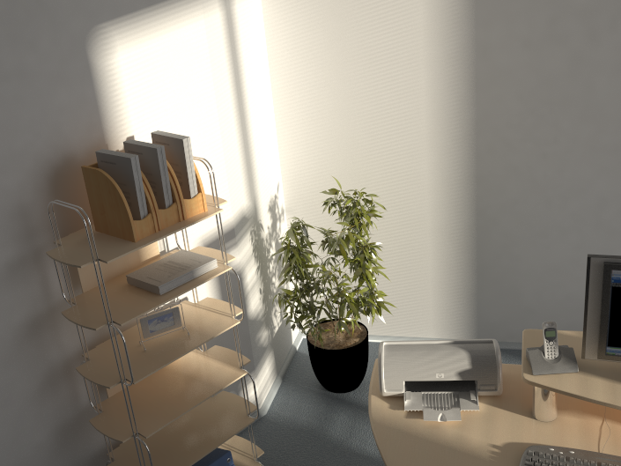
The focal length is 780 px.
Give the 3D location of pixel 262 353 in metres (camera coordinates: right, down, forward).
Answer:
(-0.25, 0.64, 4.11)

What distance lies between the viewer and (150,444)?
10.8ft

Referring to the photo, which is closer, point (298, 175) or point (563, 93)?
point (563, 93)

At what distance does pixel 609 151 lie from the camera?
3.92 metres

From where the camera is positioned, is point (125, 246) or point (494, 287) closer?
point (125, 246)

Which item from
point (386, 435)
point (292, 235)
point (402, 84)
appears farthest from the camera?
point (402, 84)

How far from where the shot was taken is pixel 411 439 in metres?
2.64

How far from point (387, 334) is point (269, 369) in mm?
804

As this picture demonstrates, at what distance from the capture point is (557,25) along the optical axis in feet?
12.3

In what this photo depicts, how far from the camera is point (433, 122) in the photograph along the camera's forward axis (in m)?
4.07

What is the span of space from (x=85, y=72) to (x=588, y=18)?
2.29 m

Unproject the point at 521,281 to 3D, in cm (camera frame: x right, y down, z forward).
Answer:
(114, 26, 430)

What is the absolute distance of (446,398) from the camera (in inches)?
112

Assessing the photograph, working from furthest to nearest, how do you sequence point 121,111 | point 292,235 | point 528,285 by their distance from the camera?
1. point 528,285
2. point 292,235
3. point 121,111

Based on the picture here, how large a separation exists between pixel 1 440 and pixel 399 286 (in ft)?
7.76

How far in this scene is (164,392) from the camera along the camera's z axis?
321 cm

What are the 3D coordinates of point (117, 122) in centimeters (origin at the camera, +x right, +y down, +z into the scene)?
(-77, -44, 307)

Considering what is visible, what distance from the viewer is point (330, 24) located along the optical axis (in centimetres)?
400

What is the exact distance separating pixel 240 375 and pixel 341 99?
1.63m

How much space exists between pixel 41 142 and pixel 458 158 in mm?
2170

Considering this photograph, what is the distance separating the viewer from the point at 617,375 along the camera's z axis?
2616mm

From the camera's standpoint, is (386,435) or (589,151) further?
(589,151)

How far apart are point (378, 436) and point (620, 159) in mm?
2076
